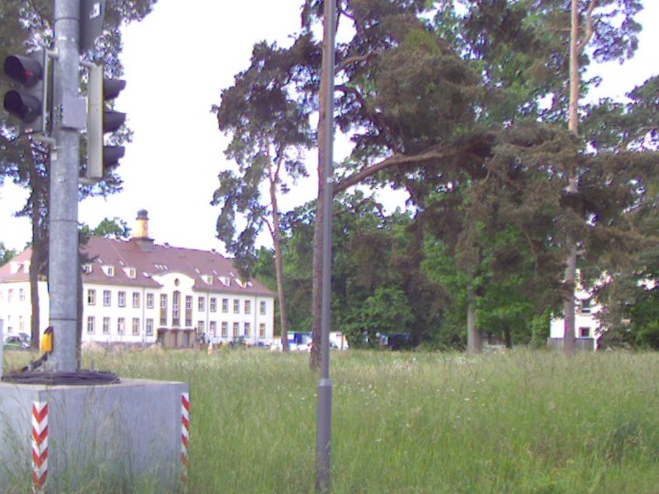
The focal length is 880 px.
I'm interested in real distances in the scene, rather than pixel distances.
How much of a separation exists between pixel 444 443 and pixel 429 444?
45 centimetres

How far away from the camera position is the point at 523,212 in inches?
821

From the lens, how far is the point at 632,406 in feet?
33.5

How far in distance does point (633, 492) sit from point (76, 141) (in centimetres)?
584

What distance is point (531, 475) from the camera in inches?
322

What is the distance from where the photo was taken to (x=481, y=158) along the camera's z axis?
21.2 meters

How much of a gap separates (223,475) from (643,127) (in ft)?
204

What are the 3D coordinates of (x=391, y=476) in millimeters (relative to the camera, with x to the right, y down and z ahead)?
(489, 1809, 7373)

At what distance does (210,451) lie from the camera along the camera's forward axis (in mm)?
7446

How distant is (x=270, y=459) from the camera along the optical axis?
6.87m

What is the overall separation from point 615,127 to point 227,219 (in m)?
27.3

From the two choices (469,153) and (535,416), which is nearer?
(535,416)

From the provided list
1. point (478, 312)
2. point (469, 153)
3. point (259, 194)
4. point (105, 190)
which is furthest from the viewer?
point (259, 194)

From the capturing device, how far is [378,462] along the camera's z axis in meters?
7.57

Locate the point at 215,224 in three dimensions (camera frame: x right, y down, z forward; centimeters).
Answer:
(-929, -178, 7209)

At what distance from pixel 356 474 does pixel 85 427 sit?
8.16 feet

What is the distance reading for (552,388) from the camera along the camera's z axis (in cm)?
1030

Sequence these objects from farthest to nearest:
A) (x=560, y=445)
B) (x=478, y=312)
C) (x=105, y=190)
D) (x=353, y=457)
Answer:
(x=478, y=312)
(x=105, y=190)
(x=560, y=445)
(x=353, y=457)

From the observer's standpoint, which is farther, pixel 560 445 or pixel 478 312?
pixel 478 312

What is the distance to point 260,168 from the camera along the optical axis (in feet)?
237

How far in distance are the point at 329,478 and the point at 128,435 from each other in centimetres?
165

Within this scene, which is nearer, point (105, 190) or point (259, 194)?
point (105, 190)

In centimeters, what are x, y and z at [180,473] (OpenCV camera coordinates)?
(-107, 158, 627)
